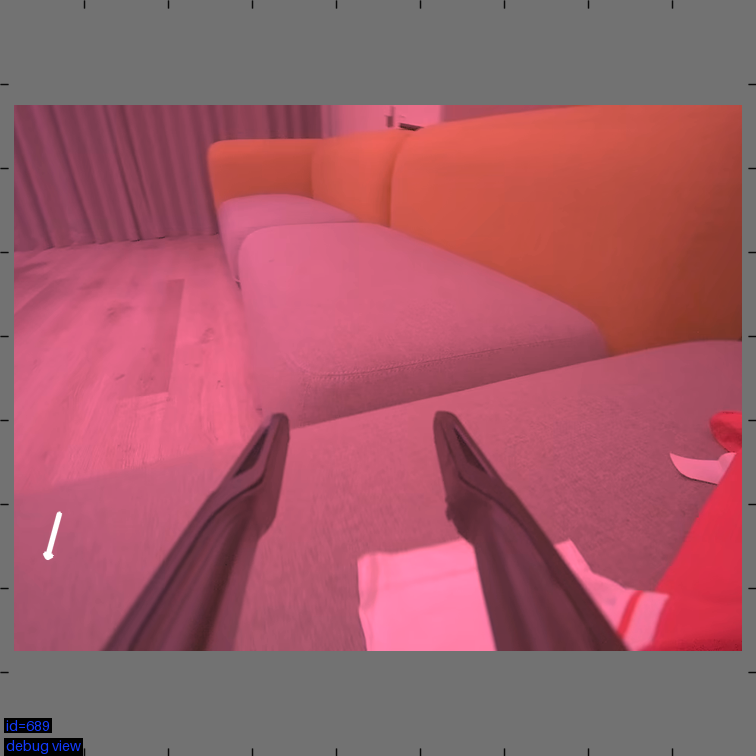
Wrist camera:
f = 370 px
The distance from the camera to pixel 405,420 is thirteen inches.
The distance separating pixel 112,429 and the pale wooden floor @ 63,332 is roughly thirty-two inches.
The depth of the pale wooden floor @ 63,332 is fifty-three inches.
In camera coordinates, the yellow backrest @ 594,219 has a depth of twenty-seven inches.
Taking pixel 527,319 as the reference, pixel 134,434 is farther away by ten inches.
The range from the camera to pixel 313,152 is ninety-one inches.
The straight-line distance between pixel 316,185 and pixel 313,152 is eight inches.
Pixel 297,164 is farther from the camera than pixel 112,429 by fifty-seven inches.
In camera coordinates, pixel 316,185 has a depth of ninety-one inches.
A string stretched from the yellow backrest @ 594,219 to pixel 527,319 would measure eleven inches.
